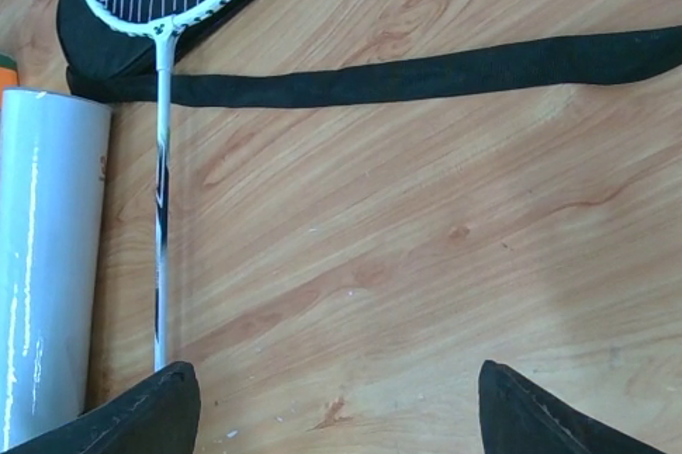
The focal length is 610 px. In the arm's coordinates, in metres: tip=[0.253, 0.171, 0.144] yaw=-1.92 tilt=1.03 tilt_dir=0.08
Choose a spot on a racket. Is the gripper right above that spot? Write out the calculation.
Racket: at (148, 3)
Spot straight below the gripper: (507, 350)
Error right in the picture ≈ -0.203 m
Error up in the picture ≈ 0.202 m
Picture right, in the arm's axes = (cos(yaw), sin(yaw)) = (cos(-1.92), sin(-1.92)) = (-0.342, -0.940)
Picture up, in the arm's axes = (-sin(yaw), cos(yaw)) = (0.940, -0.342)
Move = error right × picture right + error up × picture up = -0.203 × (-0.342, -0.940) + 0.202 × (0.940, -0.342) = (0.259, 0.122) m
Target = tip + move = (0.253, 0.171) + (0.259, 0.122) = (0.512, 0.293) m
Distance to move = √(0.259² + 0.122²) = 0.286 m
Lined up (within 0.02 m)? 0.286 ≥ 0.02, so no
